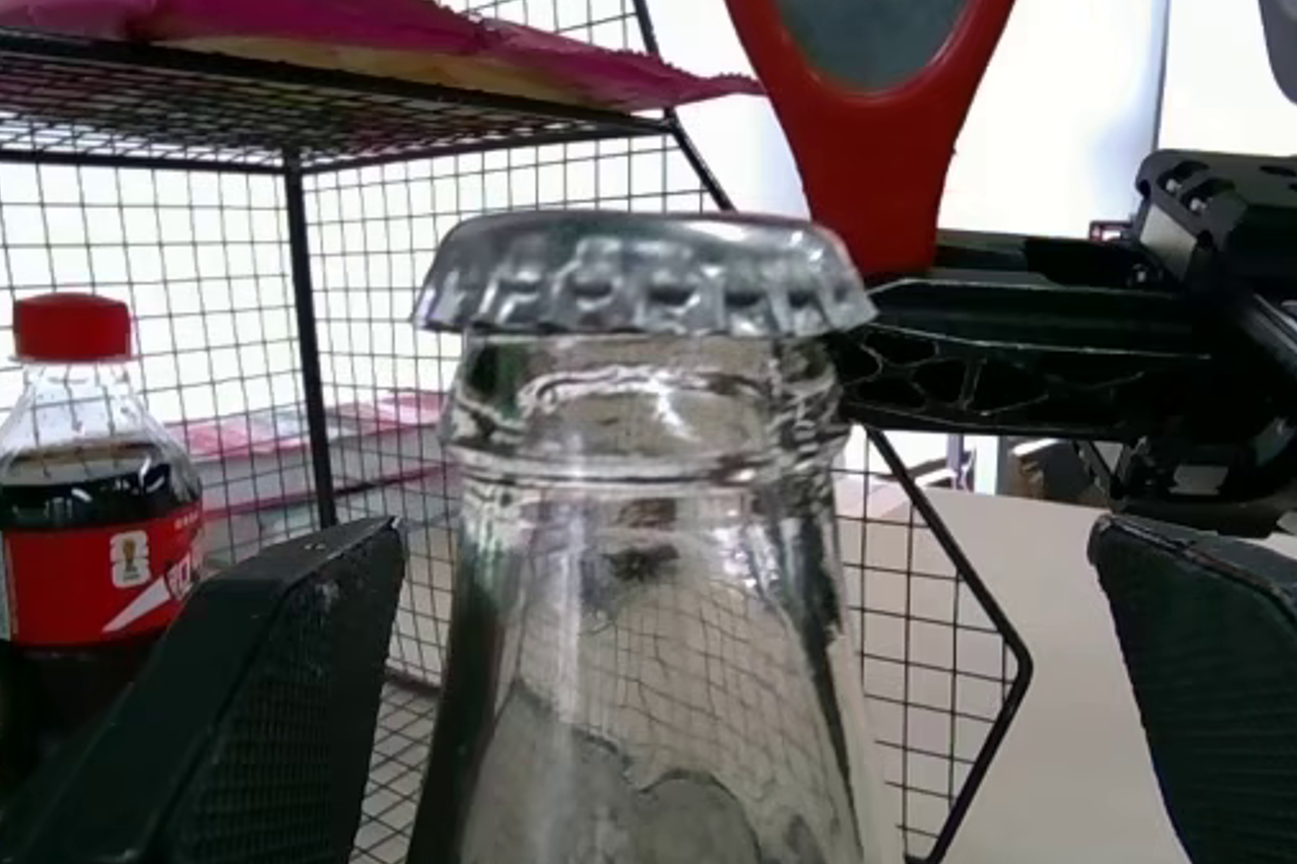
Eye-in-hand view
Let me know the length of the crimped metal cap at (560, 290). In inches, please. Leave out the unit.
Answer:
1.3
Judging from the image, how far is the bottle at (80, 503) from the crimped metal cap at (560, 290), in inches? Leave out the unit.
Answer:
10.0
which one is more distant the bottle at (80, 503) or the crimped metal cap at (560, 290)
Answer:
bottle
